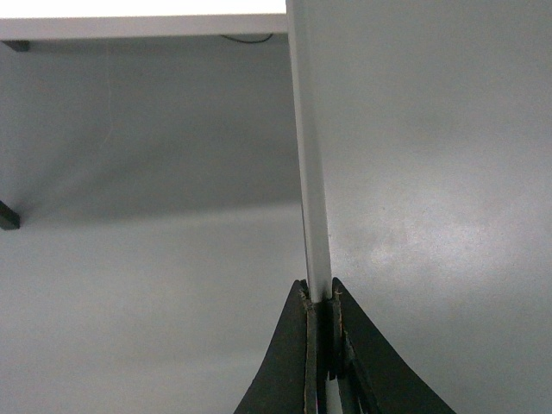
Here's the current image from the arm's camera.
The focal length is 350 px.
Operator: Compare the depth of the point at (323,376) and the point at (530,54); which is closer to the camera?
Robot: the point at (323,376)
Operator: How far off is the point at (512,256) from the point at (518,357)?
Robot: 3.2 cm
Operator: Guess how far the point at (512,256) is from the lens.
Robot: 11.7 cm
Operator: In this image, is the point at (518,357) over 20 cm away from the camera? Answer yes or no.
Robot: no
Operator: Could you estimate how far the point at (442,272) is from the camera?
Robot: 10.9 cm
